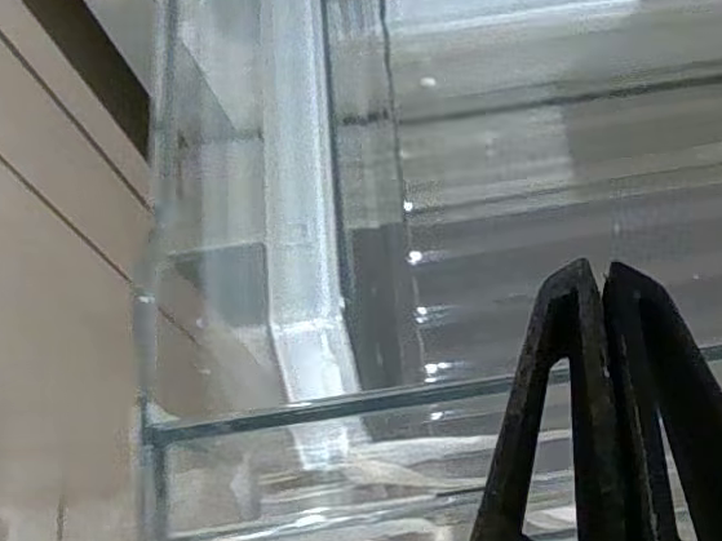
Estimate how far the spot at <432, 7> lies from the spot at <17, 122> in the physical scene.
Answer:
20.1 cm.
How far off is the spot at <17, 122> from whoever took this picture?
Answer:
43.1 cm.
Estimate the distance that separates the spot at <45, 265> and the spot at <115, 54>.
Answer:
17.8 cm.
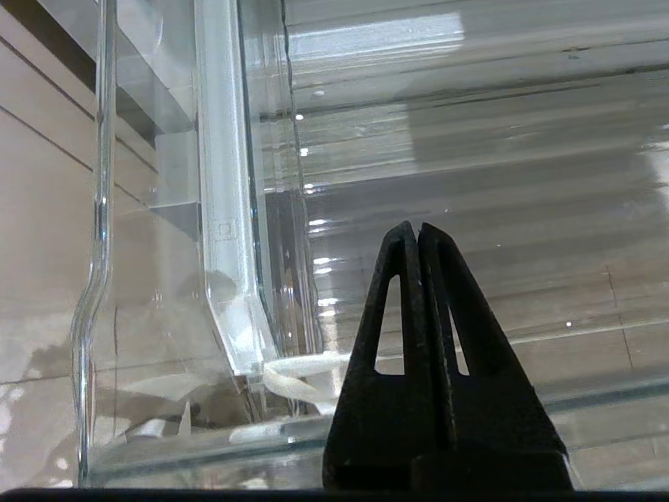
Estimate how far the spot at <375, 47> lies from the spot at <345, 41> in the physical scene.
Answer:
2.0 cm.
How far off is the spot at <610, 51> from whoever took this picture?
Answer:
29.7 cm.
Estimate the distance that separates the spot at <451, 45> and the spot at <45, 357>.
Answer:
120.1 cm.
